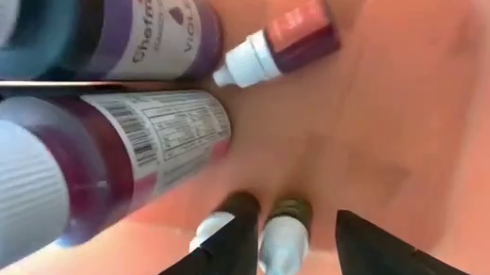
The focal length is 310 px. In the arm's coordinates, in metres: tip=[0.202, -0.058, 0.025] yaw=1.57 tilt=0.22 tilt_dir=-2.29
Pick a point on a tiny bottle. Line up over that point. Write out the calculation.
Tiny bottle: at (282, 250)
Where the gripper would land: (306, 209)
Gap right in the picture ≈ -0.007 m
Gap up in the picture ≈ -0.009 m
Picture right, in the arm's axes = (cos(yaw), sin(yaw)) = (cos(1.57), sin(1.57)) = (0.001, 1.000)
Picture up, in the arm's axes = (-sin(yaw), cos(yaw)) = (-1.000, 0.001)
Move = gap right × picture right + gap up × picture up = -0.007 × (0.001, 1.000) + (-0.009) × (-1.000, 0.001) = (0.009, -0.007) m
Target = tip + move = (0.202, -0.058) + (0.009, -0.007) = (0.211, -0.065) m
Length of the move = √(0.009² + (-0.007)²) = 0.011 m
Lined up to begin with (within 0.02 m)? 0.011 < 0.02, so yes
